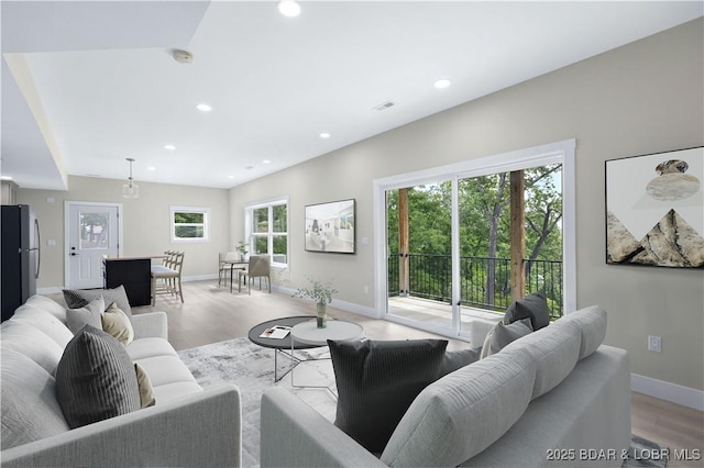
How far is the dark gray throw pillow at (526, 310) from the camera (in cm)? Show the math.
Edge pixels: (503, 318), (549, 318)
Physical size: about 26.0 cm
Size in the image = 549 - 503 = 46 px
Focal length: about 340 px
Distance from the camera = focal length * physical size / size in the image = 340 * 26.0 / 46 = 192.2 cm
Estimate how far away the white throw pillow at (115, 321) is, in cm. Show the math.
Edge pixels: (103, 311), (132, 341)
Physical size: about 29.2 cm
Size in the image = sqrt((132 - 103)^2 + (341 - 311)^2) = 42 px
Distance from the camera = focal length * physical size / size in the image = 340 * 29.2 / 42 = 236.4 cm
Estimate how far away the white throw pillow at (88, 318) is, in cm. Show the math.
Edge pixels: (66, 311), (103, 311)
Physical size: about 24.1 cm
Size in the image = 103 - 66 = 37 px
Distance from the camera = focal length * physical size / size in the image = 340 * 24.1 / 37 = 221.5 cm
